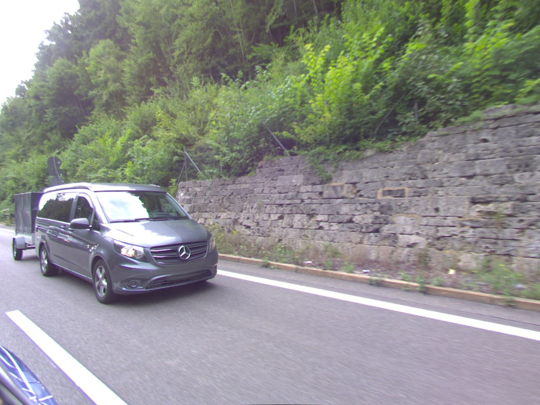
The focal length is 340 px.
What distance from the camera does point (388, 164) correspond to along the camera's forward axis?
24.0 ft

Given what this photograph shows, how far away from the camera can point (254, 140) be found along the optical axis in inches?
435

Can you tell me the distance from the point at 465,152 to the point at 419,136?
4.37ft

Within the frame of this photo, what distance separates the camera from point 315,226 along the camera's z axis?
822 cm

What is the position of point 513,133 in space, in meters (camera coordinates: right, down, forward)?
(4.32, -1.19, 5.76)

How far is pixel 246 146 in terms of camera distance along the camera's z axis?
36.6ft

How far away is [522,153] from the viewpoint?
5.62 metres

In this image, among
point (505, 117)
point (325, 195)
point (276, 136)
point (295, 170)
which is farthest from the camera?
point (276, 136)

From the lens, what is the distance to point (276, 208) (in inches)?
369

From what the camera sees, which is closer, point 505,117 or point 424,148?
point 505,117

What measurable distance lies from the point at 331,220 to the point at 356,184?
1017 millimetres

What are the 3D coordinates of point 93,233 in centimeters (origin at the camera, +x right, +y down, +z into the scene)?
(-329, 55, 647)

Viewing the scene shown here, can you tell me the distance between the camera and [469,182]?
6101 millimetres

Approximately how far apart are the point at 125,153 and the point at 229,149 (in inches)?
385

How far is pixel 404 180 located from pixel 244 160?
5629 millimetres

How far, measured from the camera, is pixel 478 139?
20.3ft

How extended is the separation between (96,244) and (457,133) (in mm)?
7301

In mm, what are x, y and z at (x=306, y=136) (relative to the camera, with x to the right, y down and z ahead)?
(1189, -2032, 10637)

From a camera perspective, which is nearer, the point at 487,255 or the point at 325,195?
the point at 487,255

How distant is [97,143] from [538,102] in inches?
875

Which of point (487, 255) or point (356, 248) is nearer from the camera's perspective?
point (487, 255)

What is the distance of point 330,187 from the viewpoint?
8.25 metres

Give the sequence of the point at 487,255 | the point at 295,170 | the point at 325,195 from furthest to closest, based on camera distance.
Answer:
the point at 295,170 → the point at 325,195 → the point at 487,255
